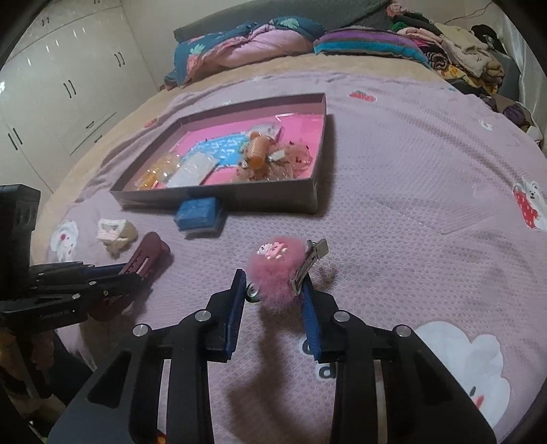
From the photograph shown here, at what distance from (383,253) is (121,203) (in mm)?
344

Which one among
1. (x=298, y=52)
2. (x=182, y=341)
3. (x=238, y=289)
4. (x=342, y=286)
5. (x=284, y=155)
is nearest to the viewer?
(x=182, y=341)

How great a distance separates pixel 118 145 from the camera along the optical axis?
0.423 meters

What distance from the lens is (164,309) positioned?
154 millimetres

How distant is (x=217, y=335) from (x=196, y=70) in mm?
1448

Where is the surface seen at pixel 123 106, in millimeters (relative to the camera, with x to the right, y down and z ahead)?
(-1770, -1409, 1740)

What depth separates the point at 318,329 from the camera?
0.240 ft

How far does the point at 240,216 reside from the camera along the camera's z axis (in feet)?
0.646

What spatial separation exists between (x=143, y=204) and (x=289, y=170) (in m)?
0.196

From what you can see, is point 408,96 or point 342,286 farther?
point 408,96

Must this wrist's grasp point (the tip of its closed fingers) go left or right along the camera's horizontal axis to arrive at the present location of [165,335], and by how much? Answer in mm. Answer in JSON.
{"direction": "left", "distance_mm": 44}

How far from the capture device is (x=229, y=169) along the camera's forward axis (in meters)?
0.254

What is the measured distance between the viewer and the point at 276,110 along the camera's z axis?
0.325m

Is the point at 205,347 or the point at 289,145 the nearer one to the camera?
the point at 205,347

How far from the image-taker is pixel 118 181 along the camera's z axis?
0.876ft

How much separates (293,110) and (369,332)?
343mm

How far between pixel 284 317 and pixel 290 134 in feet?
0.795

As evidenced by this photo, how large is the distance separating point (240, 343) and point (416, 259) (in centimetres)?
14.1

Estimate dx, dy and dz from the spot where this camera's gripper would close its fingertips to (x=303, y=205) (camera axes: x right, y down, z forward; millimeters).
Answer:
(26, -53, 49)

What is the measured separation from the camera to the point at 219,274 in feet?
0.542

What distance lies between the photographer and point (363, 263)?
140mm

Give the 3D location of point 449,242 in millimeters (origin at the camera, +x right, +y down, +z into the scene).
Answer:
(144, 15, 124)

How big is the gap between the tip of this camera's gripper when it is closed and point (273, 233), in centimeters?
5.6

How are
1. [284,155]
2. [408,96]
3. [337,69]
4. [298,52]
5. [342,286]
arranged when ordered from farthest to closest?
[298,52] > [337,69] > [408,96] > [284,155] > [342,286]

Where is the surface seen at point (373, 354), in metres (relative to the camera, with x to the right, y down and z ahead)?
(0.039, 0.049, 0.062)

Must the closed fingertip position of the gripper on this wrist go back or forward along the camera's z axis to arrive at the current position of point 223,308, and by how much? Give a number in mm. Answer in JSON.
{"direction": "back", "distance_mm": 44}

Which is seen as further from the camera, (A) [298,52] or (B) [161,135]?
(A) [298,52]
